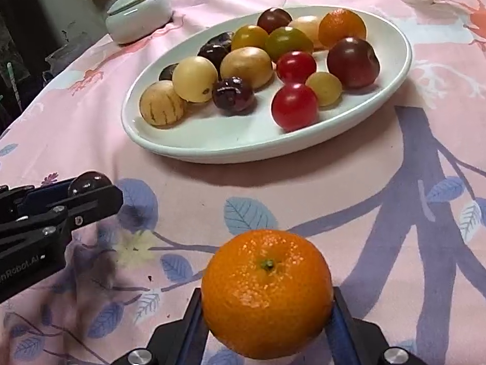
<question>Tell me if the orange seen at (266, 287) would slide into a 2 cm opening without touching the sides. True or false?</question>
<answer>false</answer>
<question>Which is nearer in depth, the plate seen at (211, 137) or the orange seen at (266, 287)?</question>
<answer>the orange</answer>
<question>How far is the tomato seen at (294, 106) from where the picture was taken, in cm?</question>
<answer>20.0 cm</answer>
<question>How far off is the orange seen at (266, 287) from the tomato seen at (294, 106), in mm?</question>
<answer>142 mm</answer>
